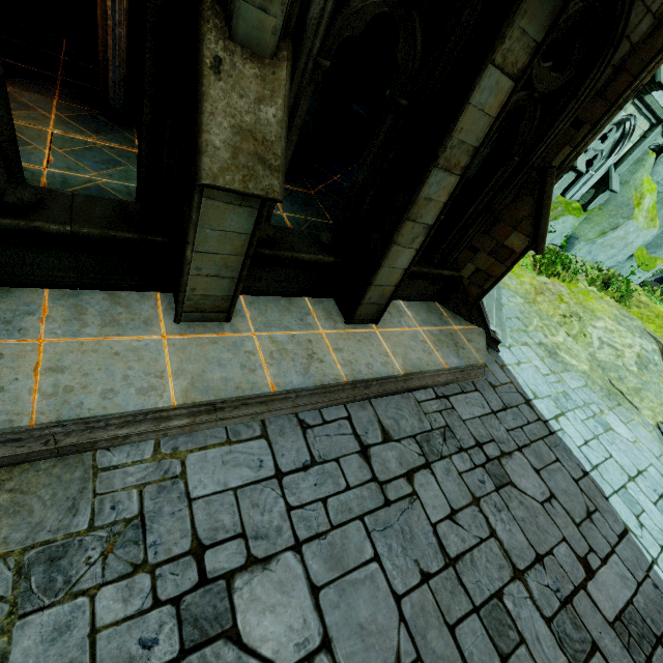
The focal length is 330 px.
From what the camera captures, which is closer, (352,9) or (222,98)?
(222,98)

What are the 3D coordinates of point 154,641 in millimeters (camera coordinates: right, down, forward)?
(-1347, 2365, 2527)

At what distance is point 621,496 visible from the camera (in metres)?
6.07

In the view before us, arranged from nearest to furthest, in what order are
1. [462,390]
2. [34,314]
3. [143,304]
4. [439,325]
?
1. [34,314]
2. [143,304]
3. [462,390]
4. [439,325]

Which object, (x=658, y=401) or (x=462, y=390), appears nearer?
(x=462, y=390)

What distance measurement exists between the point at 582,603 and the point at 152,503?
5.40 m

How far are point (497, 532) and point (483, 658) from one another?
141cm

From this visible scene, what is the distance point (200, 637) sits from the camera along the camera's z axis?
264 centimetres

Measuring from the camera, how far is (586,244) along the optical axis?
13438 millimetres

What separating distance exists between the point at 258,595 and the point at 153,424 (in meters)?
1.91

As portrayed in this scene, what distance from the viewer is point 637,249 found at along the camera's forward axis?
569 inches

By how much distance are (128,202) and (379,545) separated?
4931 mm

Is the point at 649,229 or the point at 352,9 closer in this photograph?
the point at 352,9

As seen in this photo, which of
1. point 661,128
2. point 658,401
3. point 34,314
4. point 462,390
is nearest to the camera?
point 34,314

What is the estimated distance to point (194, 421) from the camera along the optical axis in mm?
3686

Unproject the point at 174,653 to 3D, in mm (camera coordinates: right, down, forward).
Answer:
(-1197, 2452, 2527)

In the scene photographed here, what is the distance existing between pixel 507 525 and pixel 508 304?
23.2 feet

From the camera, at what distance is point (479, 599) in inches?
148

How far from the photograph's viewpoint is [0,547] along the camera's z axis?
2516mm

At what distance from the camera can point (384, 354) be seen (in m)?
5.48

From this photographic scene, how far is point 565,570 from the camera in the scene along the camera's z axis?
450 centimetres

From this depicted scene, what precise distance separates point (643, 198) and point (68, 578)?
61.5 feet

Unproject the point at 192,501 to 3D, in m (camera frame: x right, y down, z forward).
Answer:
(-1.36, 1.66, 3.22)
